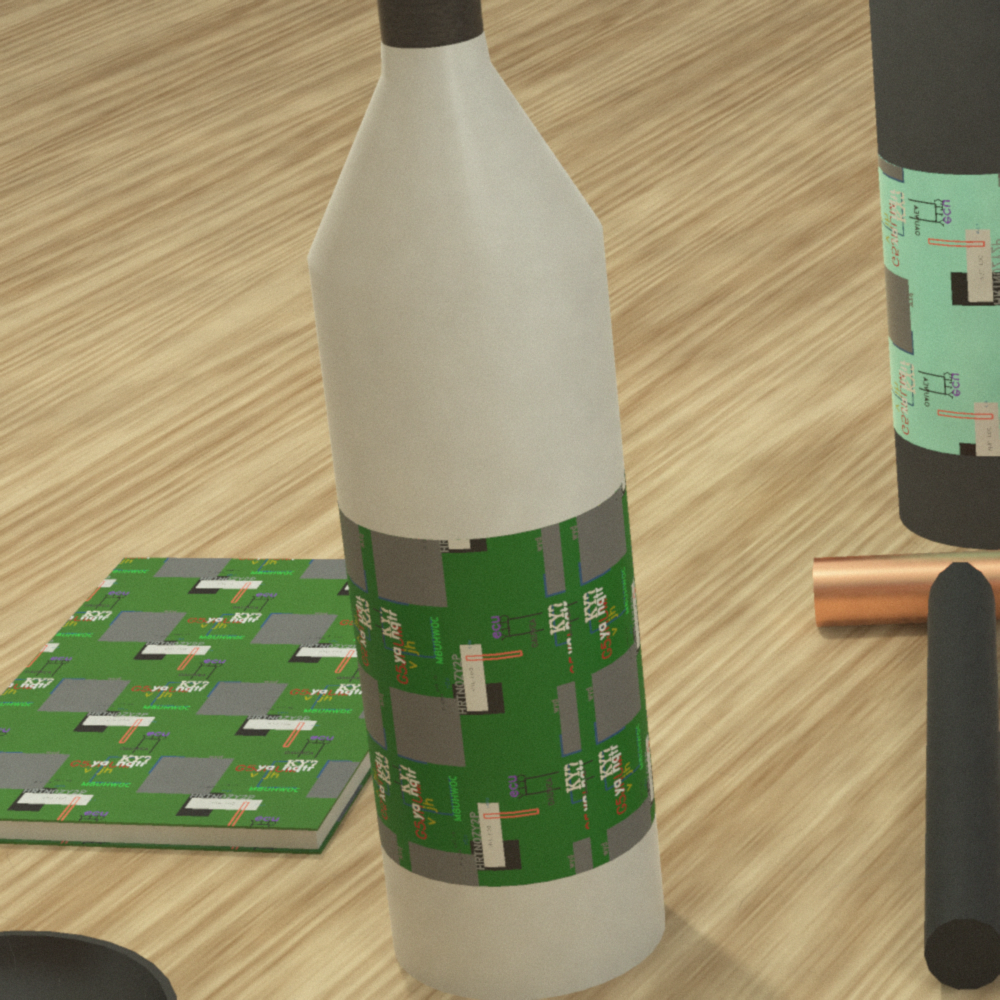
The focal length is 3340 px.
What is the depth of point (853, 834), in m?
1.11
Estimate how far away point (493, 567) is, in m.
0.98
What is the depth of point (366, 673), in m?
1.02
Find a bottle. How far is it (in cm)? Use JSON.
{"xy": [486, 530], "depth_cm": 97.6}
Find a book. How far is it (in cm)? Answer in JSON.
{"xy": [191, 712], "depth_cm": 123.3}
